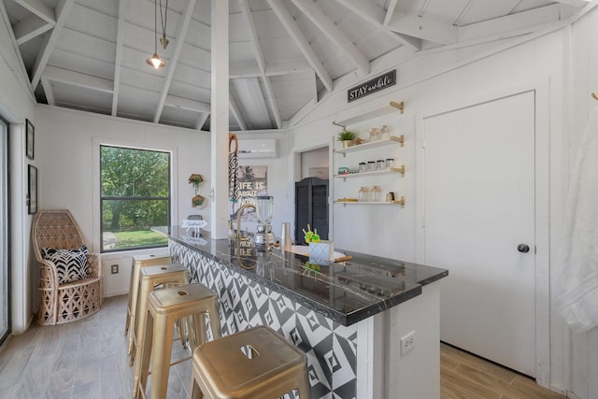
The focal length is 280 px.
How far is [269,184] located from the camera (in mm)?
4734

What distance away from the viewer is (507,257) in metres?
2.17

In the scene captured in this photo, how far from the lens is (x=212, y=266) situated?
7.20ft

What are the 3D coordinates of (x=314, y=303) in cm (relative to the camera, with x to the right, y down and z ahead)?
(6, 38, 100)

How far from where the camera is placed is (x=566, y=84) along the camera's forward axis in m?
1.89

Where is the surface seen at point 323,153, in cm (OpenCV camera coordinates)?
(41, -75, 457)

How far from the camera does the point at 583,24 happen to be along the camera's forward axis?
1778 mm

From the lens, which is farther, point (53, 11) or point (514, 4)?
point (53, 11)

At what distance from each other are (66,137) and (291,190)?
10.2ft

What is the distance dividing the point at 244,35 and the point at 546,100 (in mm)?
2866

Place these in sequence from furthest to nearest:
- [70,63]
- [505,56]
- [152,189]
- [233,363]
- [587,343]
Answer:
[152,189] → [70,63] → [505,56] → [587,343] → [233,363]

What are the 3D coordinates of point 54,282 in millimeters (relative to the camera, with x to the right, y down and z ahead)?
(-2660, 905, 3016)

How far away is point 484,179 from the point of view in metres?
2.28

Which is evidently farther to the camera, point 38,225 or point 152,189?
point 152,189

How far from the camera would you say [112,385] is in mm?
2004

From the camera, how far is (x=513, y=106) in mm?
2123

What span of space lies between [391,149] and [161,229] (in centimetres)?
272

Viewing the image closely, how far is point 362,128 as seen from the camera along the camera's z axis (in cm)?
330

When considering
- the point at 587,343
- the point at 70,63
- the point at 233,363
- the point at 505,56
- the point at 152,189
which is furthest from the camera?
the point at 152,189

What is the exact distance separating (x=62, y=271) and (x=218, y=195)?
2309mm

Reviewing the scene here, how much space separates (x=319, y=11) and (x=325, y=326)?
2723mm

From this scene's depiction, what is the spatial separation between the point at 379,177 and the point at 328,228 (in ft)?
3.60

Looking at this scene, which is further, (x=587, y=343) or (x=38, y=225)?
(x=38, y=225)
